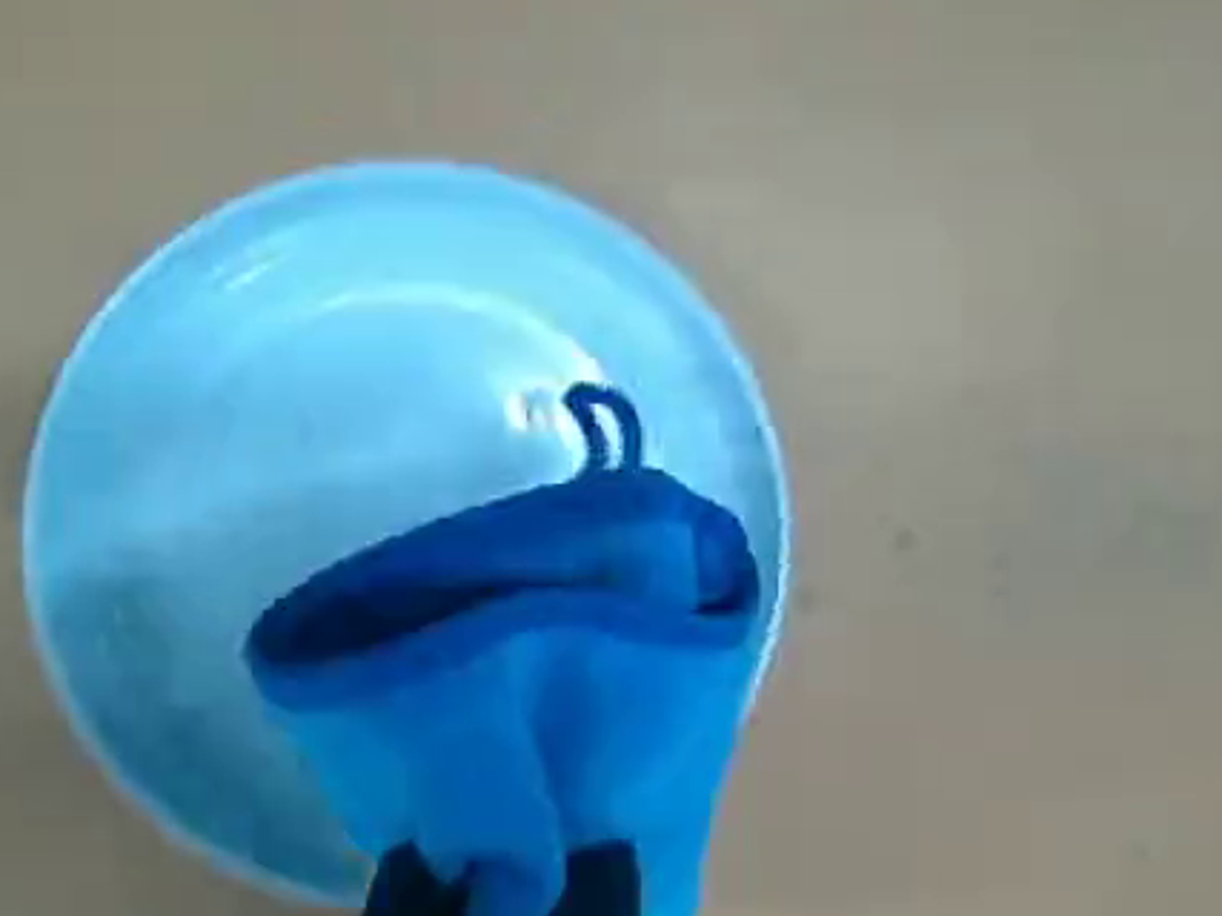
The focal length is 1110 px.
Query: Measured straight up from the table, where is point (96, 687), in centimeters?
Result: 2.0
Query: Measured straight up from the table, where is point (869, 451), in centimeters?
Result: 0.0
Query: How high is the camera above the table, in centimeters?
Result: 31.2
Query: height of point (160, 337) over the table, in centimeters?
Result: 1.7
